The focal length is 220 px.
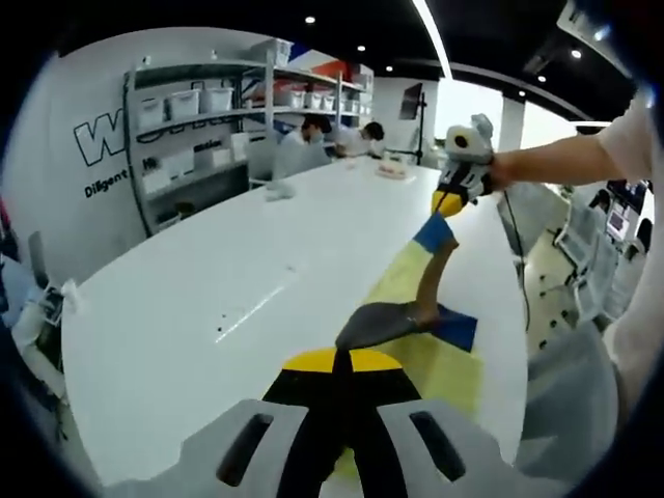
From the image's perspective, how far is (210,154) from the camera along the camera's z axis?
1796mm

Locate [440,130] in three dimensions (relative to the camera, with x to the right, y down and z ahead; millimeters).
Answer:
(2492, -2837, 4297)

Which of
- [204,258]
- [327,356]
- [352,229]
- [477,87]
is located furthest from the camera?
[477,87]

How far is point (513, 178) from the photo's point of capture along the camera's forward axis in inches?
10.99

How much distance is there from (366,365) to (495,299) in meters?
0.533

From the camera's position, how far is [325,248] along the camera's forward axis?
0.612 metres

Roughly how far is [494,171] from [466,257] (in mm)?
373

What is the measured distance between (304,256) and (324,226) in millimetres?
177

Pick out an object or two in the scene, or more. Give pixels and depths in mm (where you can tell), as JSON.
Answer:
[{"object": "long white table", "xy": [208, 291], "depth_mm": 444}, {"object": "yellow template", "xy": [441, 368], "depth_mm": 305}, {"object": "grey chair", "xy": [571, 405]}]

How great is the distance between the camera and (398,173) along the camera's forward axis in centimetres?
132.7

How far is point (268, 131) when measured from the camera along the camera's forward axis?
2103 mm

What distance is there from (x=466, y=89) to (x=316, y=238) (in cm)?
570.8

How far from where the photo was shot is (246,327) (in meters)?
0.374

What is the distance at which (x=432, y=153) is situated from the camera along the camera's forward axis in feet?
9.620

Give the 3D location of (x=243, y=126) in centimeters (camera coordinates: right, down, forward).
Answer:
(-121.3, -160.2, 237.3)

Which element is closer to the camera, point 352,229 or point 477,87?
point 352,229

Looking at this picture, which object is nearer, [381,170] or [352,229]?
[352,229]

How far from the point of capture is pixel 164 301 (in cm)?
39.4
